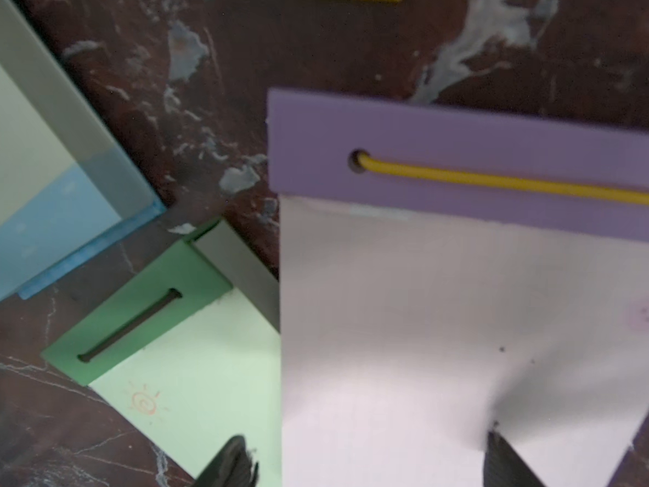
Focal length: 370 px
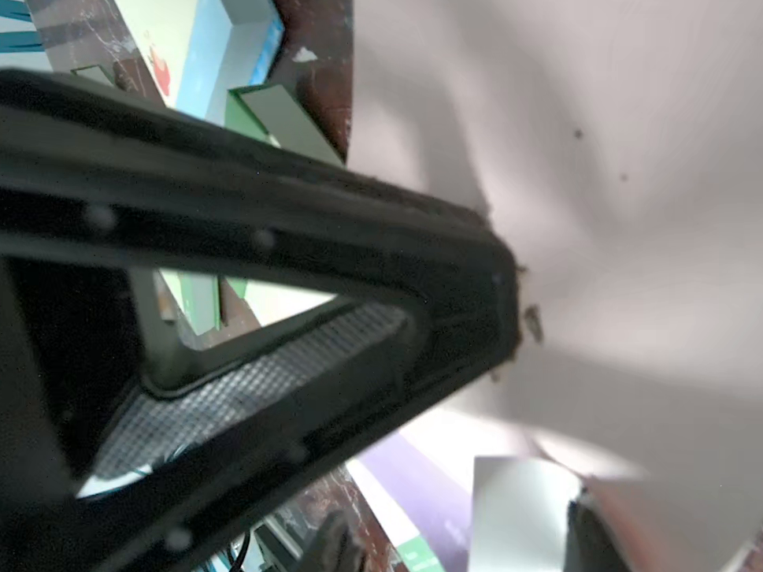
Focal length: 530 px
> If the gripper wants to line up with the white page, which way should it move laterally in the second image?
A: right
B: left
A: right
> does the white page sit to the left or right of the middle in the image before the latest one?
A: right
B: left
A: right
